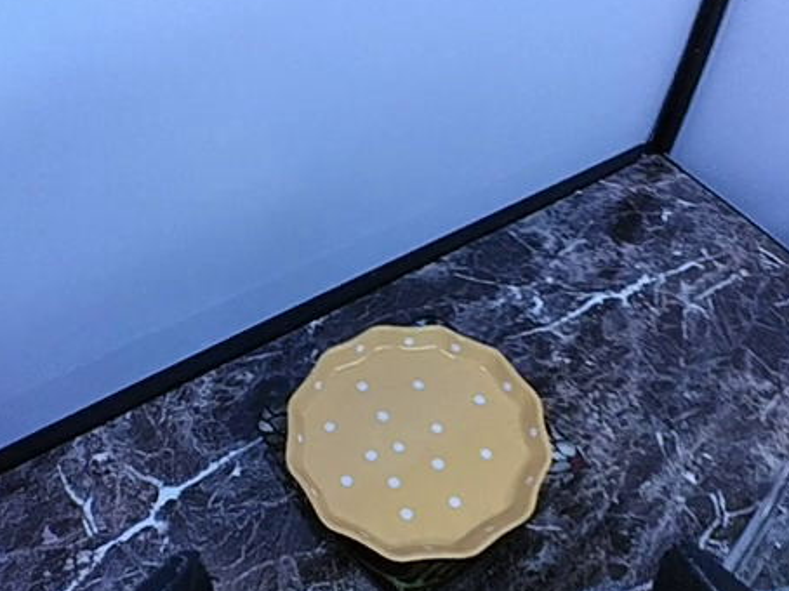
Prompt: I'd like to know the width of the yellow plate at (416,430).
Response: Around 7.6 inches.

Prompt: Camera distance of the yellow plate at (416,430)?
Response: Around 17.3 inches.

